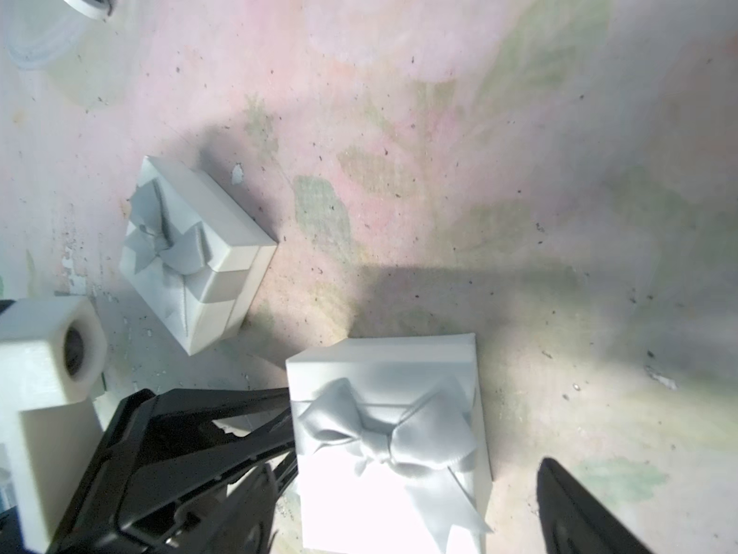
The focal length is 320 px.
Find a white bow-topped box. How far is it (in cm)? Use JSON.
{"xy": [198, 252], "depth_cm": 15.4}
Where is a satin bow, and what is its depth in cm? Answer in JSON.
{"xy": [430, 440], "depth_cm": 10.8}
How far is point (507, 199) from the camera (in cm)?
13.0
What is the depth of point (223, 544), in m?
0.068
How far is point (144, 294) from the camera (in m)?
0.187
